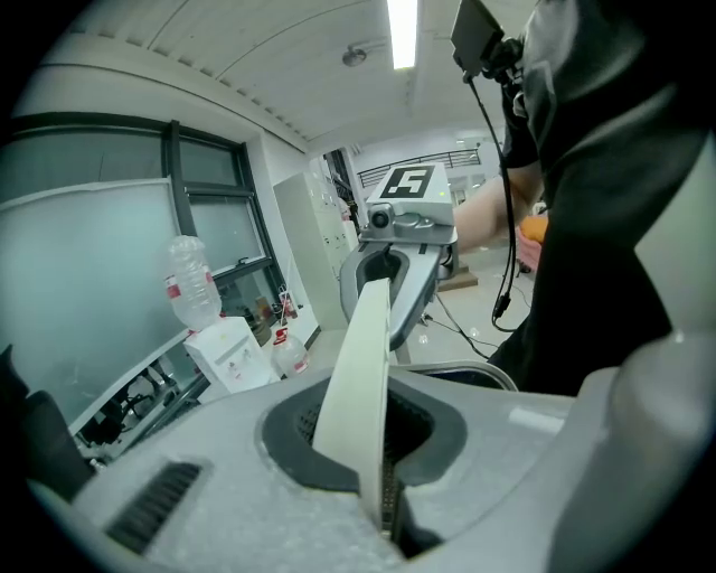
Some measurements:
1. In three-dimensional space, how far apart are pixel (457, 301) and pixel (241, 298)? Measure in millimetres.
Straight line: 2582 millimetres.
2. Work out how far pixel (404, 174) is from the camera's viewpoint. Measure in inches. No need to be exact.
It's roughly 7 inches from the lens.
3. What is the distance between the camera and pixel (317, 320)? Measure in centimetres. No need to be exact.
Depth: 211 centimetres.
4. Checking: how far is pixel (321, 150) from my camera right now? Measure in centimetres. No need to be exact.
About 253 centimetres from the camera.
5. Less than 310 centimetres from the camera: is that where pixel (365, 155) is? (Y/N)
N
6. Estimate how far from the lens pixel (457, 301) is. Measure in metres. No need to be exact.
Roughly 1.92 metres from the viewpoint.
